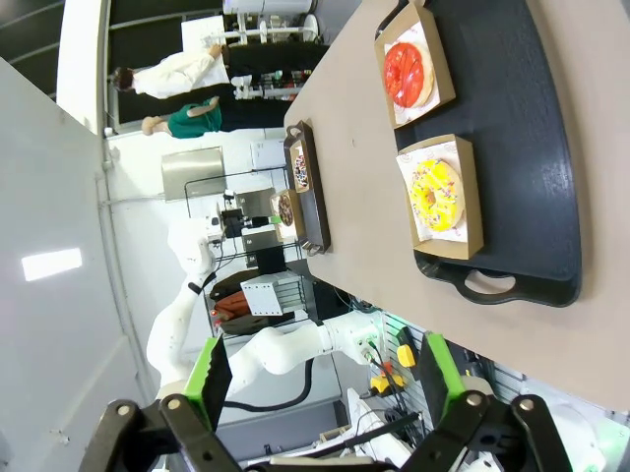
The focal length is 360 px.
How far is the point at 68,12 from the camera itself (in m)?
3.343

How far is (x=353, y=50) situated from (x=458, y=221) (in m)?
0.424

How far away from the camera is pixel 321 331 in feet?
3.683

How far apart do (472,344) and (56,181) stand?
3425mm

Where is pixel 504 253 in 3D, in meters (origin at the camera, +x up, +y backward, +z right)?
(-0.010, -0.371, 0.216)

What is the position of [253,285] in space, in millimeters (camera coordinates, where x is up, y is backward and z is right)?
(-259, -2222, -392)

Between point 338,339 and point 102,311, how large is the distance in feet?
10.551

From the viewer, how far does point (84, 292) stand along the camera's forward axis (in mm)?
2930

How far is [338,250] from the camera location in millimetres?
948

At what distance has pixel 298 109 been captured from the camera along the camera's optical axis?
1.055 meters

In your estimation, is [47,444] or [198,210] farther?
[198,210]

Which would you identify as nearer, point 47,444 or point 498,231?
point 498,231

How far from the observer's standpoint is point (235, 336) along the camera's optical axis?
13.599 ft

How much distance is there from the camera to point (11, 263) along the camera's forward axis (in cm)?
174.8

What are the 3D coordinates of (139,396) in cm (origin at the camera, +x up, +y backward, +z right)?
(-182.6, -366.5, -211.5)

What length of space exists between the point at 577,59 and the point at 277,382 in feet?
15.180

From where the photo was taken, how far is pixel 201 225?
41.13 inches

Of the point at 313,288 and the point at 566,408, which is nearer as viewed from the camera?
the point at 566,408

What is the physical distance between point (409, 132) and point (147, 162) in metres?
4.332

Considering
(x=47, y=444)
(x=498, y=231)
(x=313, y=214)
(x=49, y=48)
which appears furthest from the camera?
(x=49, y=48)

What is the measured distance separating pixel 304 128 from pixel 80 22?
4854mm

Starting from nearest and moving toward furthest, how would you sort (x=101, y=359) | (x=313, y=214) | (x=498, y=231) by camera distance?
(x=498, y=231) → (x=313, y=214) → (x=101, y=359)

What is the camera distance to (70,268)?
8.894ft
